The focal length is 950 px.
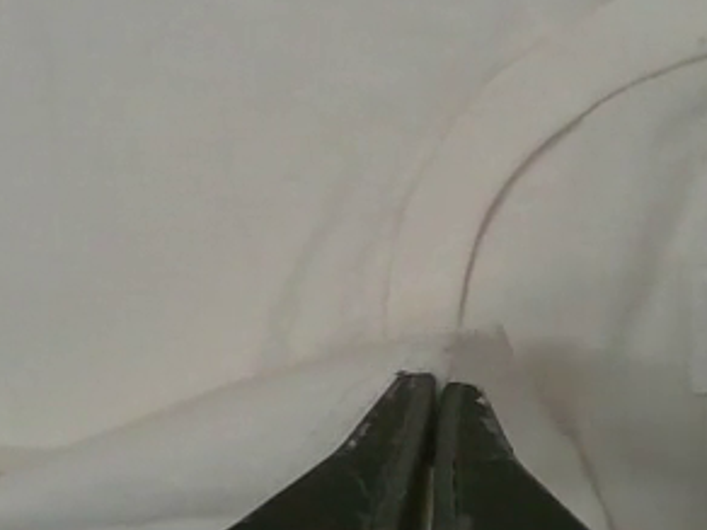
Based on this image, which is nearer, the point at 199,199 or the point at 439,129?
the point at 439,129

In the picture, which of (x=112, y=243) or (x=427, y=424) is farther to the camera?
(x=112, y=243)

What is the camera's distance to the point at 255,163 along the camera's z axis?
27.9 centimetres

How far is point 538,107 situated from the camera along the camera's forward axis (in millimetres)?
239

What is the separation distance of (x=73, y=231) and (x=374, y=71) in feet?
0.37

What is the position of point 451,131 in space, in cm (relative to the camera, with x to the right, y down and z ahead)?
(2.6, -3.5, 25.1)

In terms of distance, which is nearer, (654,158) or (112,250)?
(654,158)

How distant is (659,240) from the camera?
0.746ft

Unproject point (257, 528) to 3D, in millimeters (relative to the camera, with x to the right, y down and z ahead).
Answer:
(-9, 25, 90)

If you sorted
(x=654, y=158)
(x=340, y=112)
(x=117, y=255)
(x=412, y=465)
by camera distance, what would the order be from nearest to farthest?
(x=412, y=465), (x=654, y=158), (x=340, y=112), (x=117, y=255)

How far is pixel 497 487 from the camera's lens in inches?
3.87

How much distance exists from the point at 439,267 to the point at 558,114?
0.05 m

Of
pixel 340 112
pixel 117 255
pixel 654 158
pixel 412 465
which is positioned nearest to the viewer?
pixel 412 465

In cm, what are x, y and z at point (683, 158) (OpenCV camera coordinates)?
(8.0, -2.6, 22.3)

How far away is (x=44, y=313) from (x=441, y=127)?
0.15 m

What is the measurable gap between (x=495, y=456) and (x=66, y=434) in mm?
240

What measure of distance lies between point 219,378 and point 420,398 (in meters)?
0.16

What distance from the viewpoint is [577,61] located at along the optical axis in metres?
0.23

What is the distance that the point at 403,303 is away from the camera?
261mm

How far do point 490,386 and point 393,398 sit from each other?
0.368 feet

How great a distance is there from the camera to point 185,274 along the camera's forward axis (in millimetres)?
293

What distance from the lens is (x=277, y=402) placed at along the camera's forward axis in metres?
0.27

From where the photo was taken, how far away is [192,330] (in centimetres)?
29.3
